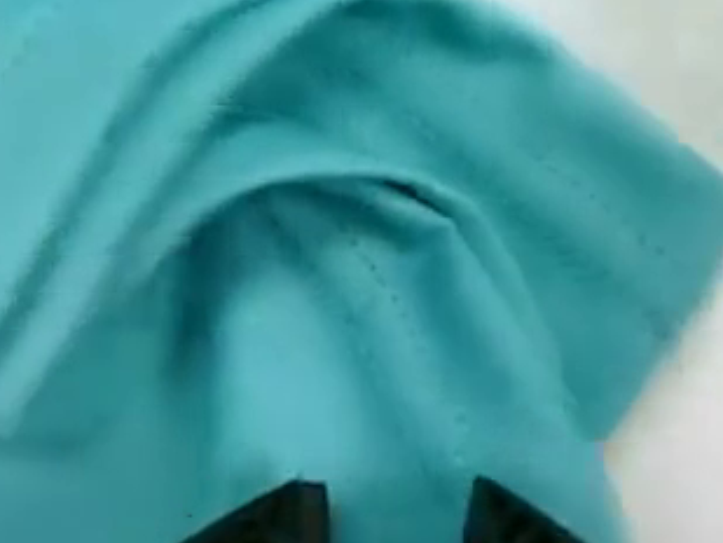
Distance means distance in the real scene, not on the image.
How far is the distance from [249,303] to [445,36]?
0.139 feet

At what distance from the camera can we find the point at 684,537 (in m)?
0.170

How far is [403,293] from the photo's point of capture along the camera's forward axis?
0.140 metres

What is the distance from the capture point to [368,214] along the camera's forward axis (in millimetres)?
140

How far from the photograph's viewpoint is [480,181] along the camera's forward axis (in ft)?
0.468

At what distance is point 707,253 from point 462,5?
51 mm

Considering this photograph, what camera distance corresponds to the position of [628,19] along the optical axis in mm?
150

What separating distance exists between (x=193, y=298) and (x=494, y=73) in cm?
4.9

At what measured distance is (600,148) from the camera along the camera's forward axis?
0.144 m

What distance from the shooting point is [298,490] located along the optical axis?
0.417 feet

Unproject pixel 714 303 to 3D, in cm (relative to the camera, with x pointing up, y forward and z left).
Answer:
(-0.5, 16.0, -5.4)

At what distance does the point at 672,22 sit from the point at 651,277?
3.5 centimetres

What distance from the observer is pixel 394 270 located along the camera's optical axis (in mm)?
140

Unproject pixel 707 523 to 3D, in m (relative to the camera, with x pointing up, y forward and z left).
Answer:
(-0.041, 0.169, -0.057)

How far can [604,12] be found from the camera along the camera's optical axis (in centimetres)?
15.0

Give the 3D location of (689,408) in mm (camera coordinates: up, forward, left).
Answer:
(-21, 164, -52)
